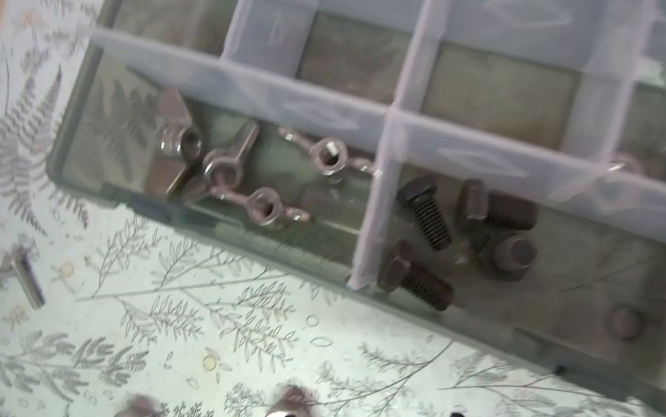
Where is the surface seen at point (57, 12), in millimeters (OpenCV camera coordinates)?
(-182, -120, 266)

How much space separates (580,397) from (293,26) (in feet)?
0.726

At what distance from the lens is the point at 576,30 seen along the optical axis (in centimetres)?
14.2

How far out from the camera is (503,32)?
0.529 feet

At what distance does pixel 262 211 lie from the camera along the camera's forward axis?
185mm

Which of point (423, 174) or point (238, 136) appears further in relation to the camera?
point (238, 136)

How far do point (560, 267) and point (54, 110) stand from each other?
31.7cm

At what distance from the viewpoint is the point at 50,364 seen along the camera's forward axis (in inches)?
8.74

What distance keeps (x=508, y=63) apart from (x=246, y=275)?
0.175 m

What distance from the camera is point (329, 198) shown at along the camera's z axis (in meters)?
0.192

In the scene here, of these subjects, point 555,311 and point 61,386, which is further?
point 61,386

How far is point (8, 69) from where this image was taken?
0.883ft

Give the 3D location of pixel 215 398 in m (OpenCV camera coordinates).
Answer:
(-0.063, 0.097, 0.190)

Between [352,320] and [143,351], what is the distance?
124 mm

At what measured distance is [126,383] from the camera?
0.206m

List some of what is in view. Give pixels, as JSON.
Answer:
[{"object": "silver nut", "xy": [282, 412]}]

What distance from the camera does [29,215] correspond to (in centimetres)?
24.5

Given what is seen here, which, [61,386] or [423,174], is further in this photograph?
[61,386]
